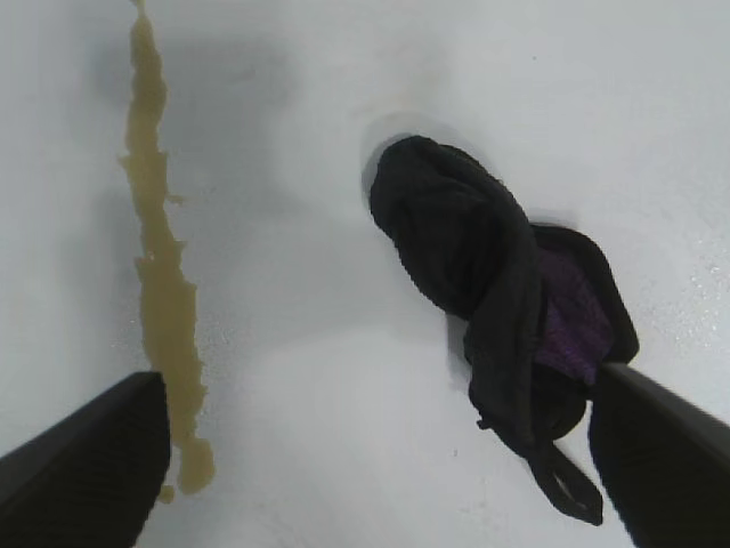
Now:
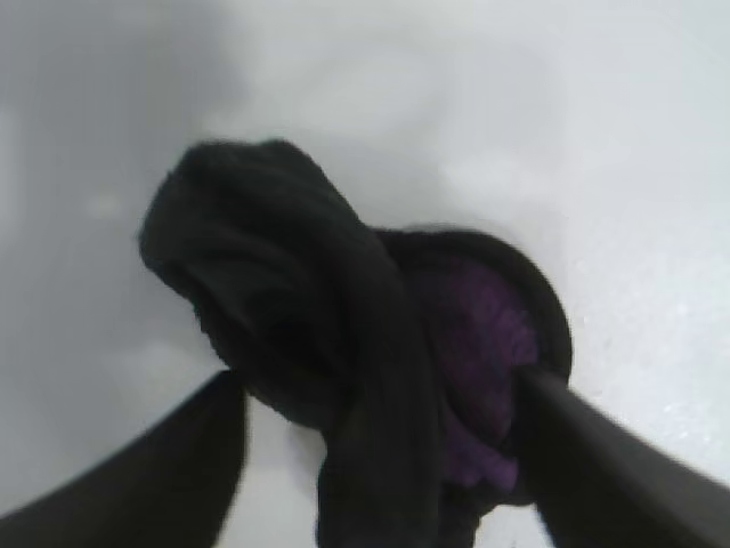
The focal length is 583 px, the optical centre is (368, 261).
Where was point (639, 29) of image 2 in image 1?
[520, 112]
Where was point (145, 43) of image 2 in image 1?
[215, 129]
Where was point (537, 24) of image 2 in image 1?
[455, 110]
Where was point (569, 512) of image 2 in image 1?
on the gripper
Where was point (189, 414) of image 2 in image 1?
on the gripper
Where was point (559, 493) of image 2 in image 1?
on the gripper
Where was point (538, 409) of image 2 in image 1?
on the gripper
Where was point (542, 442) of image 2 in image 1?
on the gripper
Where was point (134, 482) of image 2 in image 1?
on the gripper
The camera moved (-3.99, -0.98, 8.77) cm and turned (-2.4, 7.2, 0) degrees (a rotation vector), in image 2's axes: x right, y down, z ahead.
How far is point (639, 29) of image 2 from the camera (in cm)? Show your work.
Same point in image 1: (520, 112)
Lens distortion: small
Corrected for the turn = (520, 112) rotated by (2.4, -7.2, 0) degrees = (445, 90)
Parallax in x = 445 - 639 = -194 px
Pixels from centre = 445 - 368 = 77 px
Depth = (focal length * move right - pixels from centre * move ahead) / parallax = (583 * (-3.99) - 77 * 8.77) / (-194) = (-2326.17 - 675.29) / (-194) = -3001.46 / (-194) = 15.5 cm
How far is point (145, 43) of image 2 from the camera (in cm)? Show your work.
Same point in image 1: (215, 129)
Lens distortion: small
Corrected for the turn = (215, 129) rotated by (2.4, -7.2, 0) degrees = (131, 97)
Parallax in y = 97 - 43 = 54 px
Pixels from centre = 97 - 261 = -164 px
Depth = (focal length * move down - pixels from centre * move ahead) / parallax = (583 * (-0.98) - (-164) * 8.77) / 54 = (-571.34 - (-1438.28)) / 54 = 866.94 / 54 = 16.1 cm
